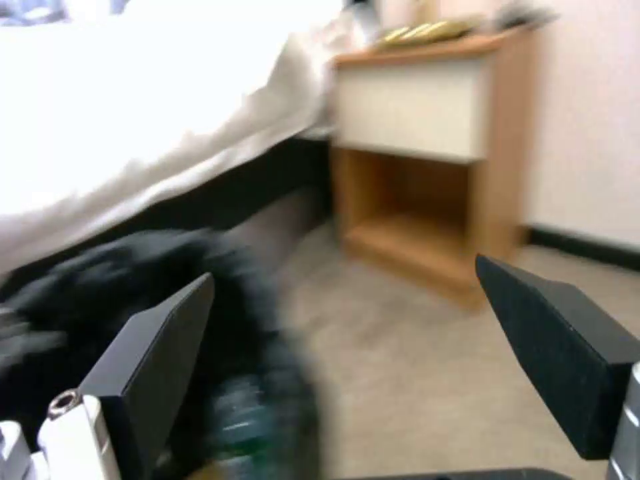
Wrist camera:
1. Depth reading at the spot at pixel <363, 230>, in centimetres?
97.2
2. The spot at pixel <19, 223> — depth, in centimetres?
46.3
3. Determine whether the spot at pixel <447, 190> or the spot at pixel <453, 295> is closer to the camera.
spot at pixel <453, 295>
4. How far is the spot at pixel <423, 223> from me, looking through this camera, in centimetres?
95.2
